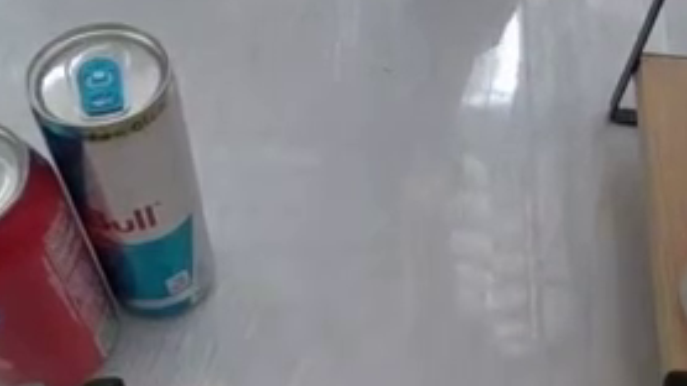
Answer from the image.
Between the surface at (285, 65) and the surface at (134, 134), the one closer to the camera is the surface at (134, 134).
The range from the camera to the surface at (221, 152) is 444 millimetres.
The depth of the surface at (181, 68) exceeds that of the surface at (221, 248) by 79 millimetres.
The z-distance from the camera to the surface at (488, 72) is 486 millimetres.
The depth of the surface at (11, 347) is 299 millimetres.
